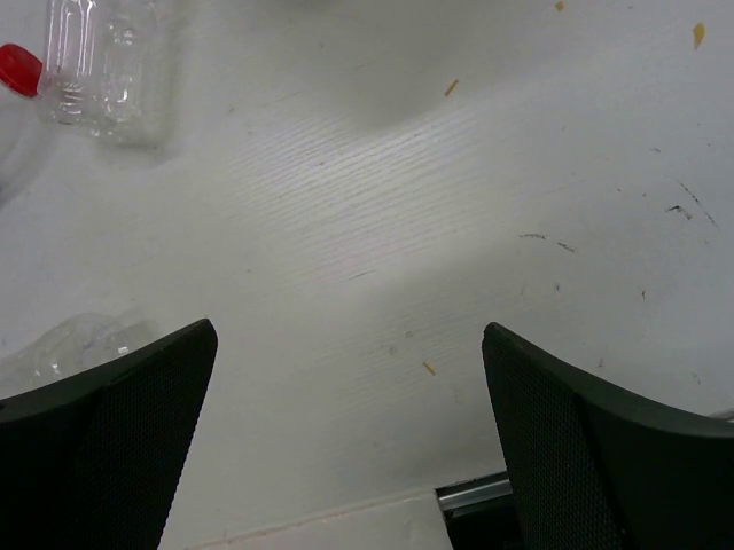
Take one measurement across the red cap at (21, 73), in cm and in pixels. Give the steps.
Physical span: about 3.1 cm
Opposite edges: (21, 47), (21, 95)
Span in pixels = 95 - 47 = 48 px
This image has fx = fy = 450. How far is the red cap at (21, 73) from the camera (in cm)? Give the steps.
Distance = focal length * physical span / span in pixels = 450 * 3.1 / 48 = 29.1 cm
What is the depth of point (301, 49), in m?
0.303
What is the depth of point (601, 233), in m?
0.280
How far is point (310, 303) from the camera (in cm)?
31.4
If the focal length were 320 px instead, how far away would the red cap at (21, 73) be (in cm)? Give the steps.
Distance = focal length * physical span / span in pixels = 320 * 3.1 / 48 = 20.7 cm
